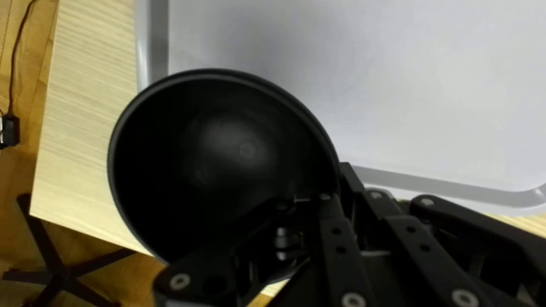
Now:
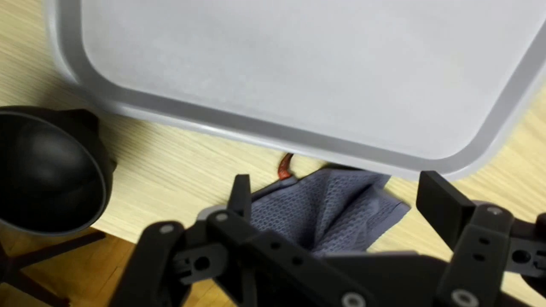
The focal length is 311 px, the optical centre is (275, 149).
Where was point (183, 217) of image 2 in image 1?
hidden
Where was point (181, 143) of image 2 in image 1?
hidden
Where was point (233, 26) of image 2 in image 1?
[313, 77]
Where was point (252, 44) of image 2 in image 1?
[331, 93]
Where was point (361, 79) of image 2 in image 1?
[441, 119]
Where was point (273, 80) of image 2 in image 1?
[351, 125]
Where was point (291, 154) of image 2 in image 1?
hidden
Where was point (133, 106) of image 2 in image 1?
hidden
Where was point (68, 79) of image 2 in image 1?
hidden
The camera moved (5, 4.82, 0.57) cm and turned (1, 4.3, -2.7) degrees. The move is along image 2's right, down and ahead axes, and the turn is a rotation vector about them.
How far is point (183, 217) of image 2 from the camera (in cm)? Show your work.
Match in image 1: hidden, so can't triangulate
Depth by eye ≈ 35.6 cm
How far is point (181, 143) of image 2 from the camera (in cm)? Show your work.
Match in image 1: hidden, so can't triangulate
Depth by eye ≈ 31.3 cm
